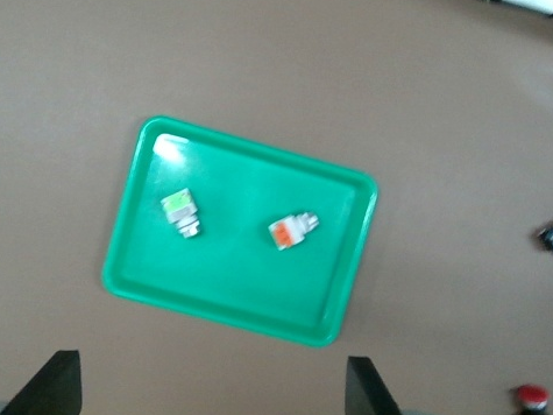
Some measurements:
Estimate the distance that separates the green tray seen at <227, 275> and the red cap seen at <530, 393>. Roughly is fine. About 0.48 meters.
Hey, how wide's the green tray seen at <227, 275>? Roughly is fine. About 0.34 meters.
